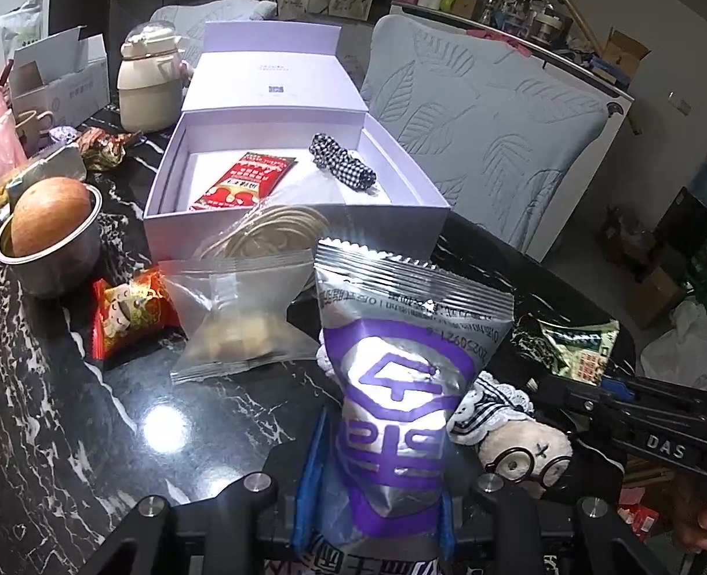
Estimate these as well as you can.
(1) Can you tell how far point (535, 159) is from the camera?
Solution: ~51.2 centimetres
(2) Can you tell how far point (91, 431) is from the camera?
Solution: ~15.0 centimetres
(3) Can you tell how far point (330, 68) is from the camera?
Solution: ~47.0 centimetres
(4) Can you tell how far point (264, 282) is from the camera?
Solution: ~18.5 centimetres
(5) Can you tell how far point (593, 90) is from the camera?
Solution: ~104.5 centimetres
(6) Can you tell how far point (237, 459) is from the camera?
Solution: ~16.2 centimetres
